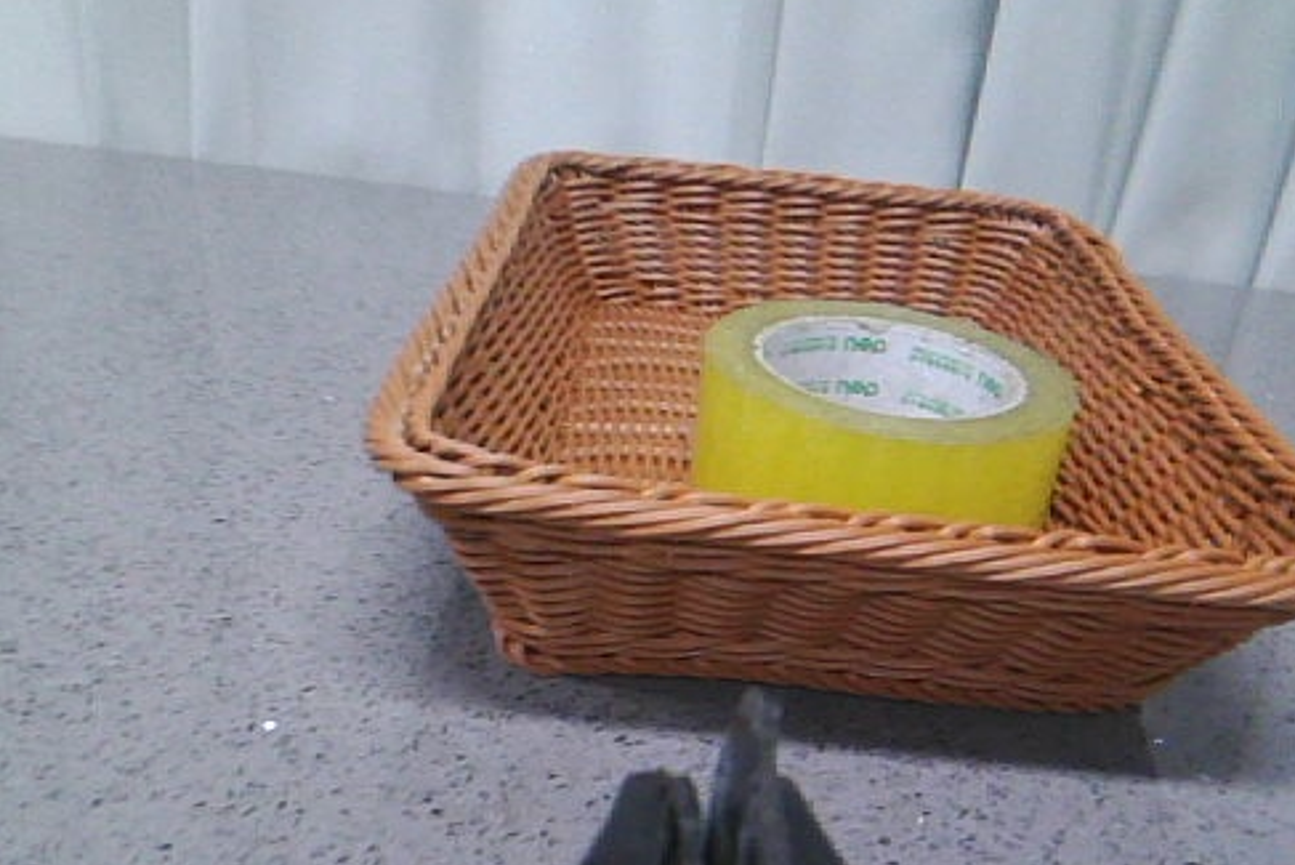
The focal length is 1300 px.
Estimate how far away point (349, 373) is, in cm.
49.5
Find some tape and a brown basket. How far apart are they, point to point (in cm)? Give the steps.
Tape: pixel (870, 376), depth ≈ 42.6 cm
Brown basket: pixel (535, 416), depth ≈ 42.7 cm
Difference in the image plane ≈ 11.1 cm
Depth difference = 42.7 − 42.6 = 0.1 cm
Distance = √(difference in the image plane² + depth difference²) = √(11.1² + 0.1²) = 11.1 cm
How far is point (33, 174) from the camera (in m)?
0.67
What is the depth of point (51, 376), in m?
0.46
